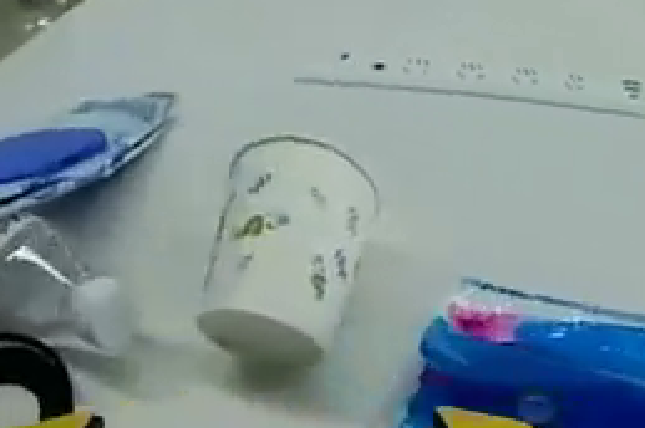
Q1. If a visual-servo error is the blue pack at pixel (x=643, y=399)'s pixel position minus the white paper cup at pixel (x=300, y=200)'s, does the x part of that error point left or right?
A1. right

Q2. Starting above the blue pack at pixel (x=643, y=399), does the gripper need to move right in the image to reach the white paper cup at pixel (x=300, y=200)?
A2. no

